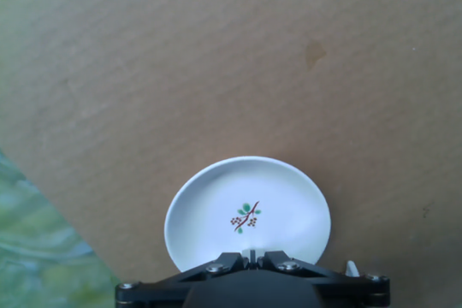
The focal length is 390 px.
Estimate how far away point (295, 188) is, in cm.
21.8
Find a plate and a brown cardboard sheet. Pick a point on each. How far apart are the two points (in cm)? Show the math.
Plate: at (249, 205), depth ≈ 22.5 cm
Brown cardboard sheet: at (363, 89), depth ≈ 22.6 cm
Difference across the image ≈ 9.5 cm
Depth difference = 22.6 - 22.5 = 0.1 cm
Distance = √(difference across the image² + depth difference²) = √(9.5² + 0.1²) = 9.5 cm
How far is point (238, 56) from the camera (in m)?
0.212
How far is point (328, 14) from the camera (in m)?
0.206
